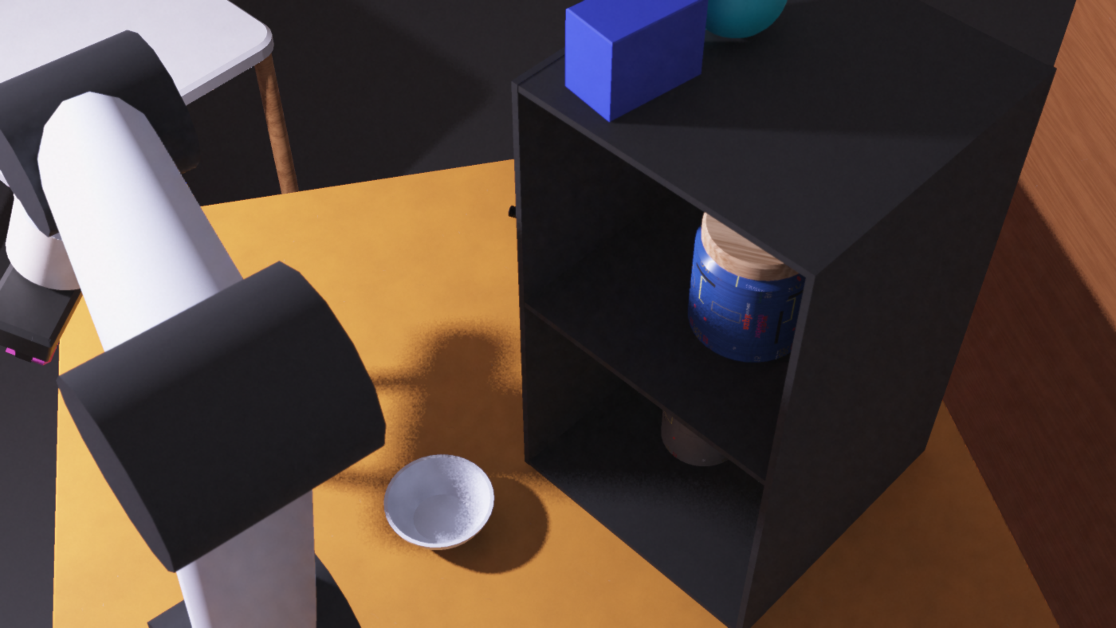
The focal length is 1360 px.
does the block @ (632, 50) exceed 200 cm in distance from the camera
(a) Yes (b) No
(b)
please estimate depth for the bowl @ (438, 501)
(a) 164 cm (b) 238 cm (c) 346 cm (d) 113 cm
(d)
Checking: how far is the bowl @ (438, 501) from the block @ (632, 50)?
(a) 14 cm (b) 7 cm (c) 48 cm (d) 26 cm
(c)
